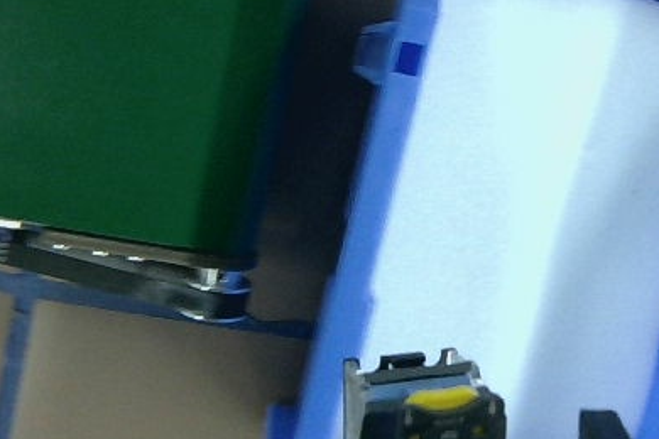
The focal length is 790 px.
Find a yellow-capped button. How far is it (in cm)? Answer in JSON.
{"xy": [453, 397], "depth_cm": 16.8}
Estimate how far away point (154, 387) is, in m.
0.39
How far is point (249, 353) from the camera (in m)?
0.40
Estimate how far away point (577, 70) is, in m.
0.37
